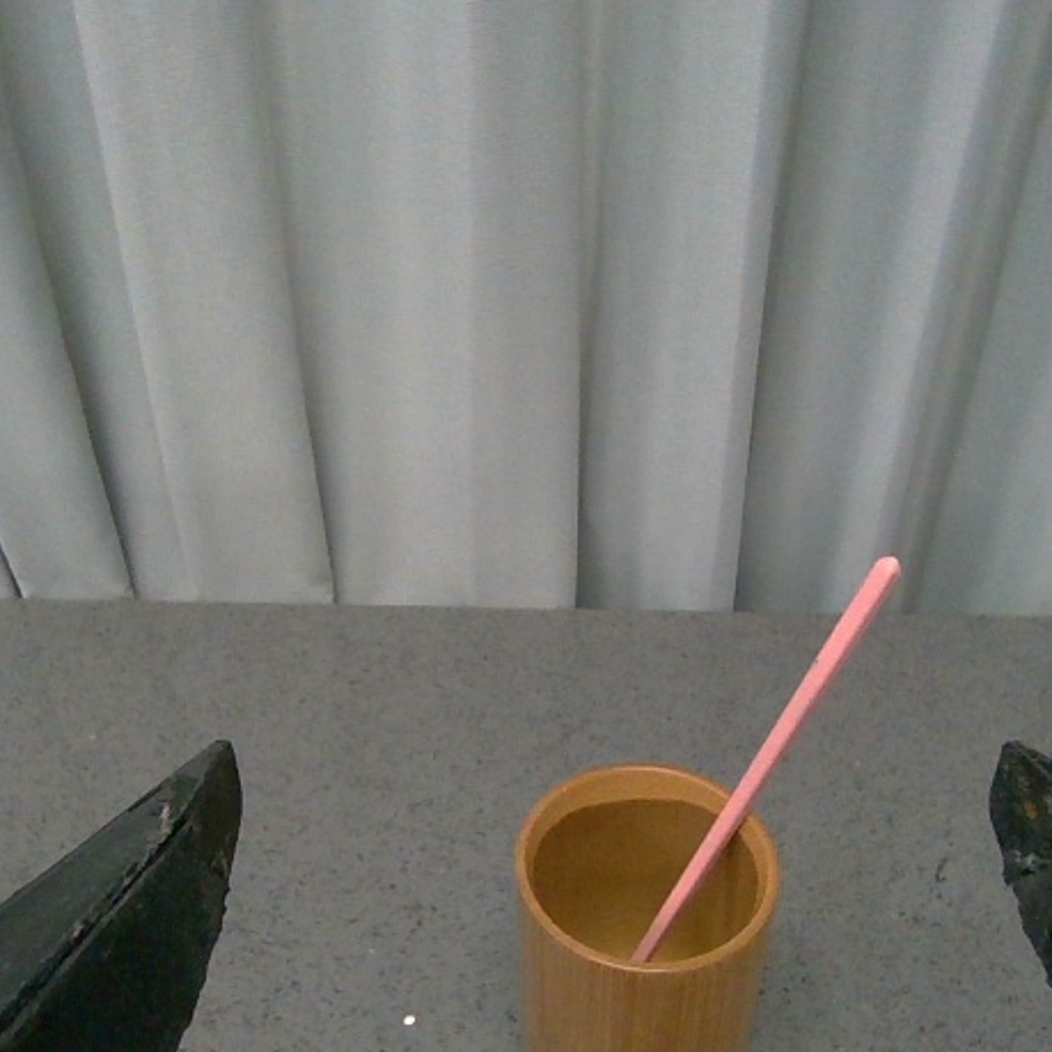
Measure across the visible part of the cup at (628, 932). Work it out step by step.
True size ≈ 7.2 cm
Opposite edges: (523, 932), (766, 932)
Apparent size = 766 - 523 = 243 px
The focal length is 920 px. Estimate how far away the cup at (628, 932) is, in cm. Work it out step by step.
Distance = focal length * true size / apparent size = 920 * 7.2 / 243 = 27.3 cm
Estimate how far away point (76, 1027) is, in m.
0.070
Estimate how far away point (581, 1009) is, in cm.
27.5
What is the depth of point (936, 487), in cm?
64.5
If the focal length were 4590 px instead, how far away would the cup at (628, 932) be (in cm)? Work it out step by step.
Distance = focal length * true size / apparent size = 4590 * 7.2 / 243 = 136.0 cm
